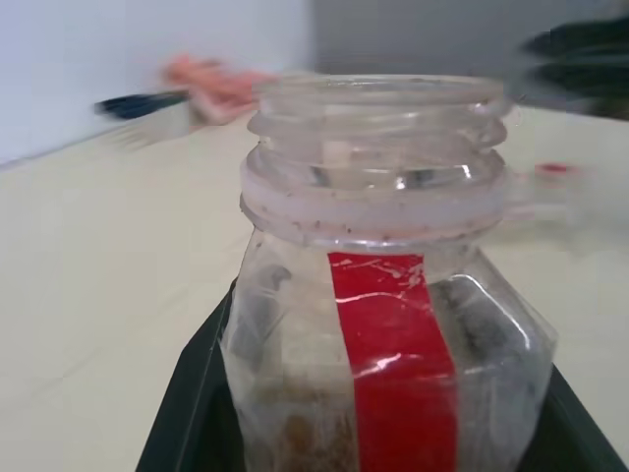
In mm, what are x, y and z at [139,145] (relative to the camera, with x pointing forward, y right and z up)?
(543, -248, 132)

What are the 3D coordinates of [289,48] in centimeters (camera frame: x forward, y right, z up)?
(81.0, -5.4, 40.0)

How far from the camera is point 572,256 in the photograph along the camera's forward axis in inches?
11.67

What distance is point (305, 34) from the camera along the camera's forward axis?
82.8cm

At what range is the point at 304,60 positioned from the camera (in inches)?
33.28

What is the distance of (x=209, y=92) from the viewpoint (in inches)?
22.42

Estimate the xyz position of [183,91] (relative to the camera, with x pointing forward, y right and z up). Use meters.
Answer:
(0.564, -0.193, 0.215)

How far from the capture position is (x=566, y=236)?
31.4 centimetres

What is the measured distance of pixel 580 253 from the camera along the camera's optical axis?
0.984 feet

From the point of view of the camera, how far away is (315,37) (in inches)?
33.10

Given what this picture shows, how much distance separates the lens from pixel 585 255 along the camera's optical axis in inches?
11.73

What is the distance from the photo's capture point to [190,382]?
64 millimetres
